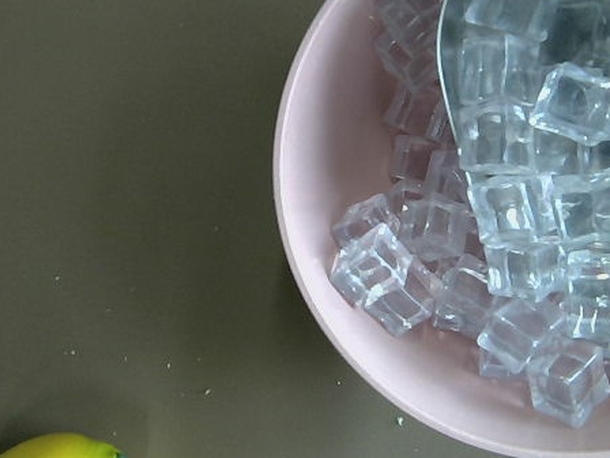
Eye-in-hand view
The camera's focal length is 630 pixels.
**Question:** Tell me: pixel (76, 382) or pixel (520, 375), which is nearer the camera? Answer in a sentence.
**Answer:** It's pixel (520, 375).

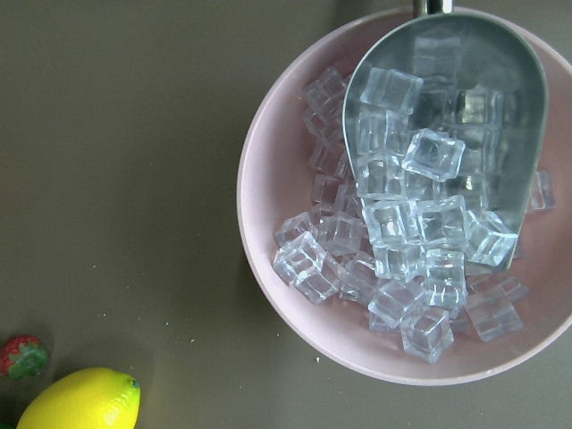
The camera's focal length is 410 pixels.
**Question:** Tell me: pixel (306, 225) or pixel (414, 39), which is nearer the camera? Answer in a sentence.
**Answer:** It's pixel (414, 39).

